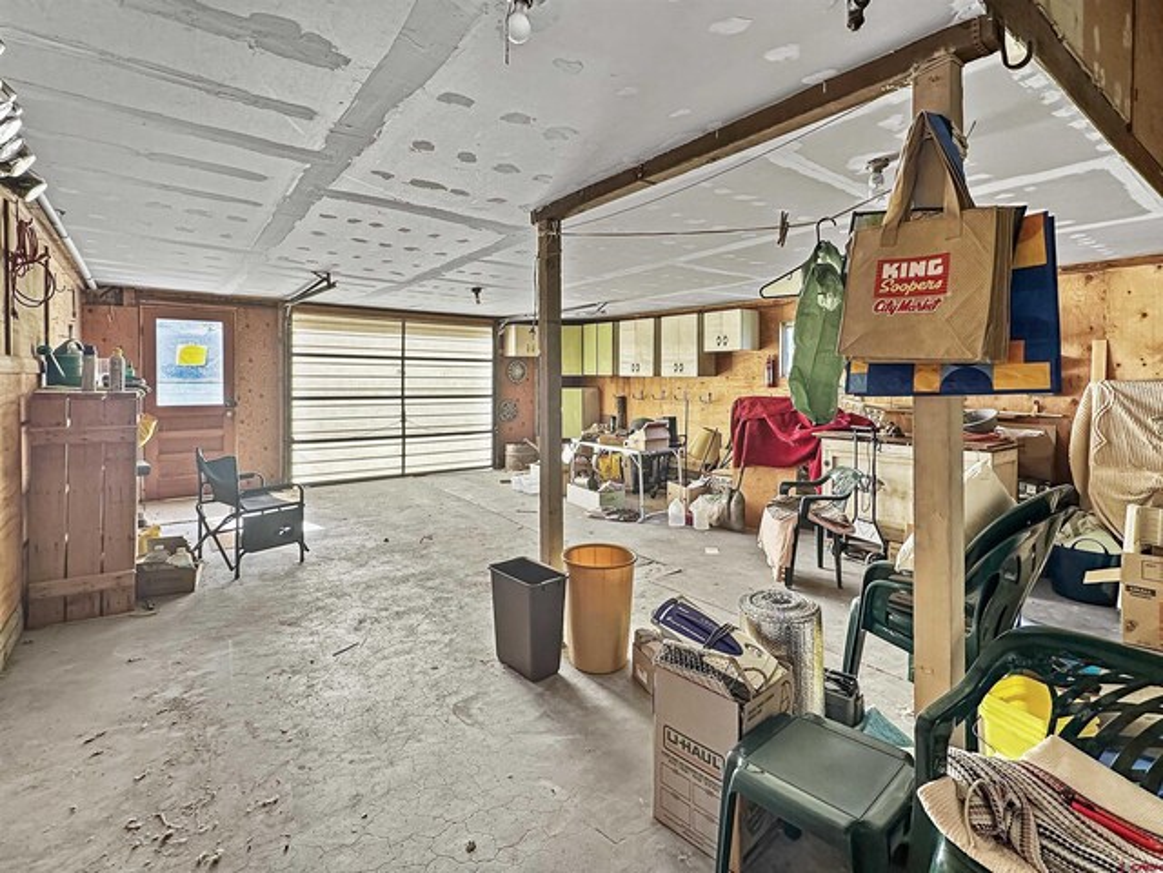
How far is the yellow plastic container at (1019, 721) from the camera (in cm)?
175.2
